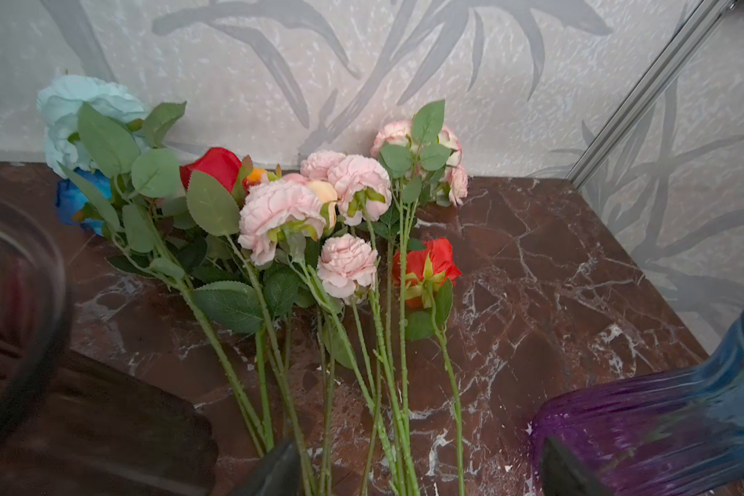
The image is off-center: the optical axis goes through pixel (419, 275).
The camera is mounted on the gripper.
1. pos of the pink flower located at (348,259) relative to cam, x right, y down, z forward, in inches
-2.7, -0.6, 11.8
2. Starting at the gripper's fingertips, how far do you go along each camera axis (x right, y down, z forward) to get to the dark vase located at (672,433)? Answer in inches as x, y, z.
6.9, 2.0, 4.8
